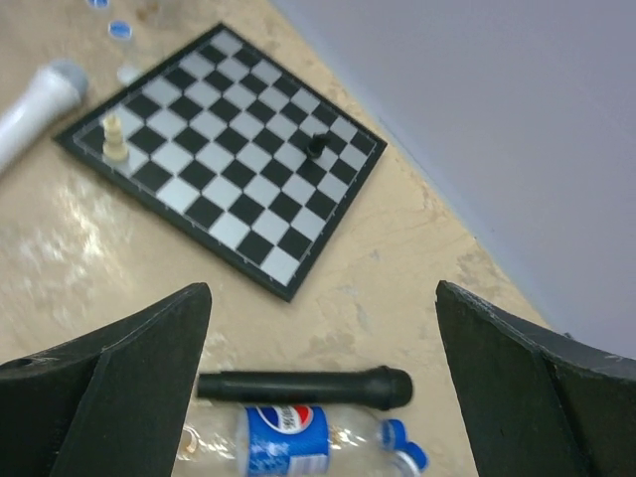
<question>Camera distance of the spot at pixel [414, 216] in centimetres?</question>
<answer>60 centimetres</answer>
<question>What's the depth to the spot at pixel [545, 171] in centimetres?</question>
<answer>54 centimetres</answer>
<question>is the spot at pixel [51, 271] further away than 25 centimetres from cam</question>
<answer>yes</answer>
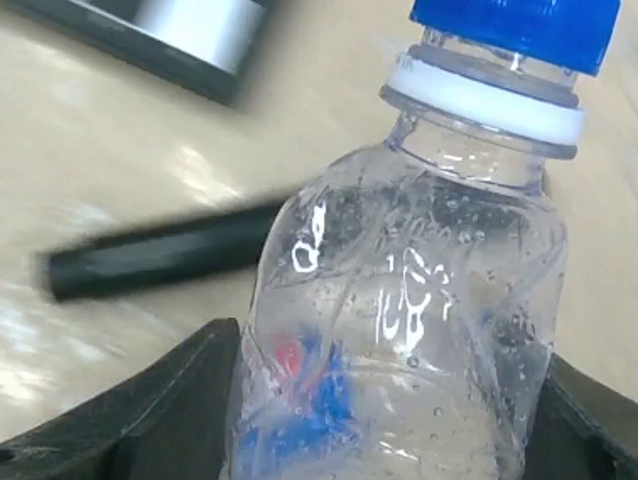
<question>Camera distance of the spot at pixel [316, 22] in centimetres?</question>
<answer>34 centimetres</answer>
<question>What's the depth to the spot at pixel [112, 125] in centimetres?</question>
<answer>33 centimetres</answer>
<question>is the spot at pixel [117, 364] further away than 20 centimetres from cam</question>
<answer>yes</answer>
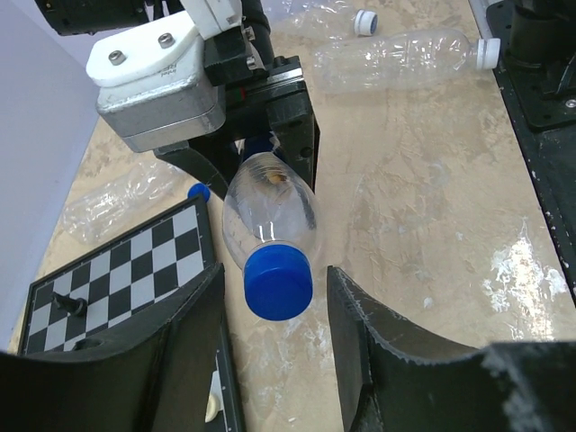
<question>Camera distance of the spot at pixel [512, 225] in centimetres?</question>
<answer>32 centimetres</answer>
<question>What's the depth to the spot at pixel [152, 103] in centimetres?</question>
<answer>12 centimetres</answer>
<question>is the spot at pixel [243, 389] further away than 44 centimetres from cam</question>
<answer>no</answer>
